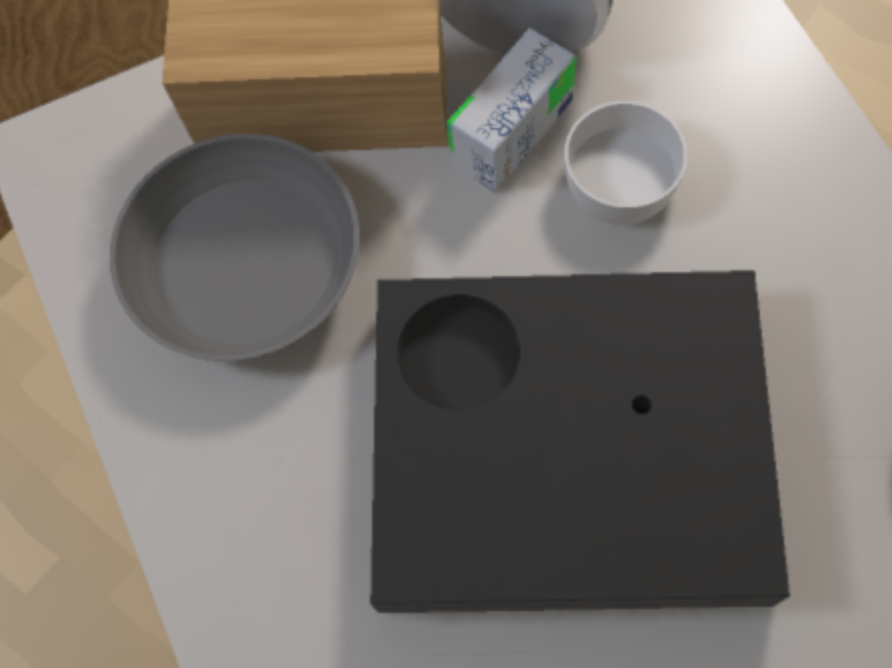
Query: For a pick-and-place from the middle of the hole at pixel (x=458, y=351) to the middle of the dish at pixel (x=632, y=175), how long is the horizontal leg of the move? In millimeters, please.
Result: 115
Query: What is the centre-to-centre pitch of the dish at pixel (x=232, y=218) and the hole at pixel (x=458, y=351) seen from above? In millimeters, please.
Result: 107
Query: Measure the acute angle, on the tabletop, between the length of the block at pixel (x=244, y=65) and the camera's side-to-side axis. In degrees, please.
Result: 1
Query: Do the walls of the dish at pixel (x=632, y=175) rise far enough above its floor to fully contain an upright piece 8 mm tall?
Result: yes
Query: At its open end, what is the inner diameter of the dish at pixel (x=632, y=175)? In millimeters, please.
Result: 49
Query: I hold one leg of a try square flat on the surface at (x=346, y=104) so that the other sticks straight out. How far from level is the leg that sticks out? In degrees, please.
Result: 0
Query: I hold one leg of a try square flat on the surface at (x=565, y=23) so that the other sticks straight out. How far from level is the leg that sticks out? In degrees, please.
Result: 0
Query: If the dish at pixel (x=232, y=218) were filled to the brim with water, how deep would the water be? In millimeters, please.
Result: 17
